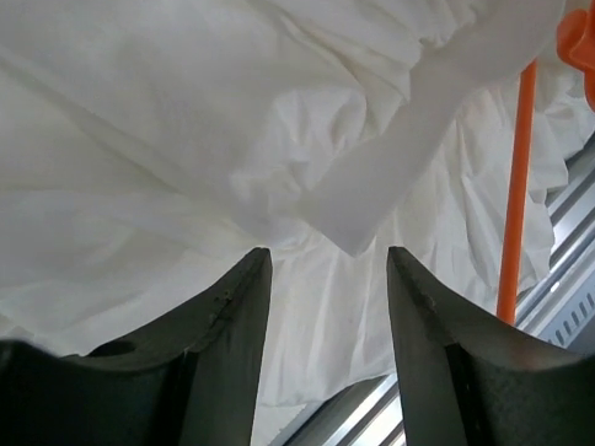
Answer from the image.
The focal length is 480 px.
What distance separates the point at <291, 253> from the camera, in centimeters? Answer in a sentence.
From where the picture was taken, the point at <291, 253> is about 27 centimeters away.
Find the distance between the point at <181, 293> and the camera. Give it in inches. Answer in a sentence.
The point at <181, 293> has a depth from the camera of 10 inches.
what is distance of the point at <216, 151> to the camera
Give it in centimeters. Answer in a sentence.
Relative to the camera, the point at <216, 151> sits at a depth of 24 centimeters.
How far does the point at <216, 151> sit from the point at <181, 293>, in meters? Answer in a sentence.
Taking depth into account, the point at <181, 293> and the point at <216, 151> are 0.08 meters apart.
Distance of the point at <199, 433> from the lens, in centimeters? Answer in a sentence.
The camera sees the point at <199, 433> at a depth of 8 centimeters.
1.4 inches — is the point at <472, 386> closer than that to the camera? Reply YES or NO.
NO.
